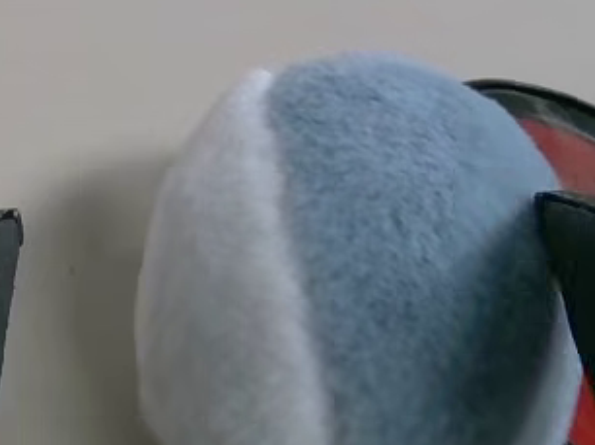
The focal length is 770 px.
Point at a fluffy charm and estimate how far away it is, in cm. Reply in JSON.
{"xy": [362, 364], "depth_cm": 8.6}
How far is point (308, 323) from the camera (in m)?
0.086
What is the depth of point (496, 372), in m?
0.091
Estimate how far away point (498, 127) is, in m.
0.111
